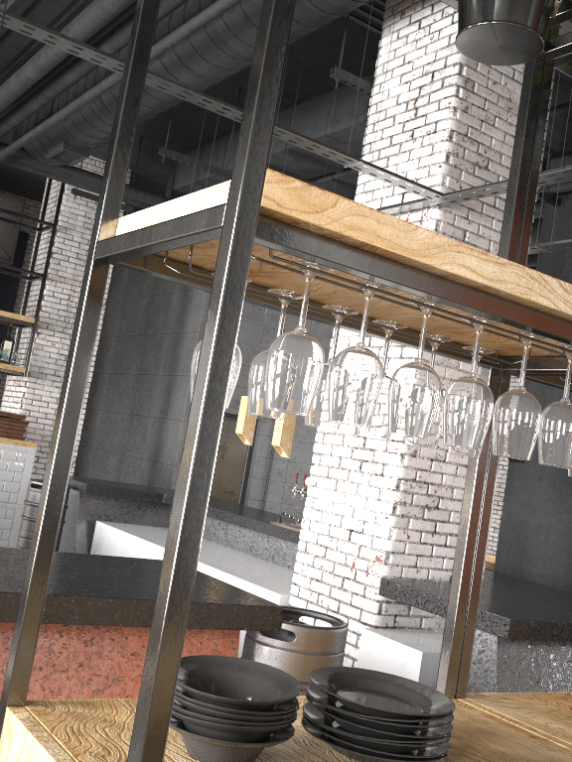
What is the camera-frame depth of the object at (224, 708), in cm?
164.0
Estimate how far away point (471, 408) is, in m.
2.144
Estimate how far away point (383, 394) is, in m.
1.983
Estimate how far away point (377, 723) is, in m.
1.798
